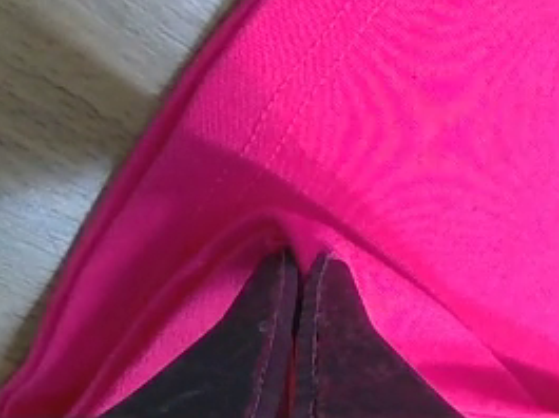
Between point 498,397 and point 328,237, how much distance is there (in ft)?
0.314

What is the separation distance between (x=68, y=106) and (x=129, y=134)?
0.039 ft

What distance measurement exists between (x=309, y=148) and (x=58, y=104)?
0.051 metres

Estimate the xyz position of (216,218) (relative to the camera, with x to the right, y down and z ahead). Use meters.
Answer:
(-0.012, 0.002, 0.166)

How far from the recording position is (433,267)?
0.663ft

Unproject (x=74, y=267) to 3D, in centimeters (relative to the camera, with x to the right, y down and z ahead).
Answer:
(-3.7, 1.1, 15.6)

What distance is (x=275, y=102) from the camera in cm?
15.6

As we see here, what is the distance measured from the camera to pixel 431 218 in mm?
192

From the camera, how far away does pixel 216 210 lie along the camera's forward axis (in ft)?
0.539

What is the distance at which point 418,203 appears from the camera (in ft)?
0.615

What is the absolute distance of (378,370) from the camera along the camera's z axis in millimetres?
91

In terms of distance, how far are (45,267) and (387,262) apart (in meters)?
0.079

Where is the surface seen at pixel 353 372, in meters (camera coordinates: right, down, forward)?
(0.008, 0.018, 0.091)

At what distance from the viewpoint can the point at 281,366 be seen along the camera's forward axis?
0.094 metres

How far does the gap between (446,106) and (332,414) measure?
109mm

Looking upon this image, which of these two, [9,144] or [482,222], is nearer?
[9,144]

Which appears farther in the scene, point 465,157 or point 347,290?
point 465,157

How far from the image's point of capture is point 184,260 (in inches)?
6.61

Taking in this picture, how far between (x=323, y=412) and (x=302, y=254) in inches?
3.66

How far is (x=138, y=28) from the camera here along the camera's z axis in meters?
0.137
